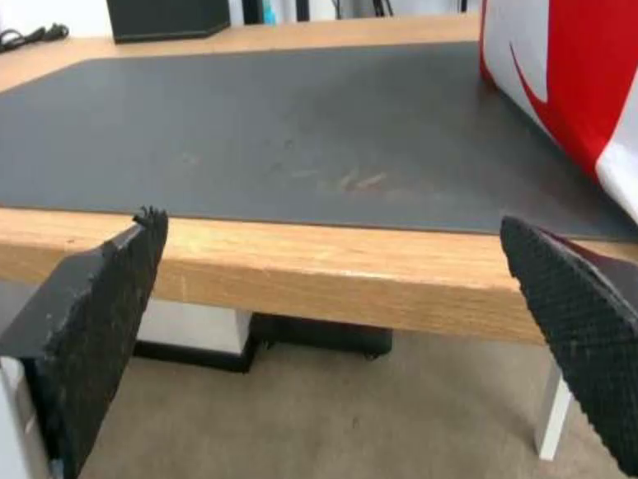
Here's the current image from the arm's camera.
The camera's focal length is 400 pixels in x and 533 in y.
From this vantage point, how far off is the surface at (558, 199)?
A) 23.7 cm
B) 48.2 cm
A
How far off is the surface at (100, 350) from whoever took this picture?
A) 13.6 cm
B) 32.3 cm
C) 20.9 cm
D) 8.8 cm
D
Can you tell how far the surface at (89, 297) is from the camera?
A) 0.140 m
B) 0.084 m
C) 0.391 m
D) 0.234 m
B
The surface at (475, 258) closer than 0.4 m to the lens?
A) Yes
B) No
A
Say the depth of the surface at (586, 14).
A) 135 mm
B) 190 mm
B
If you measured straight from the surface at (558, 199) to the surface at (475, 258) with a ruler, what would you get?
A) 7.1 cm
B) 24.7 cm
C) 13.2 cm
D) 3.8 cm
A
